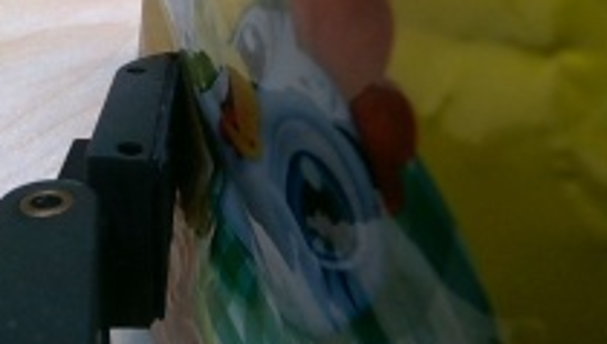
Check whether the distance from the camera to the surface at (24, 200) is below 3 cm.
no
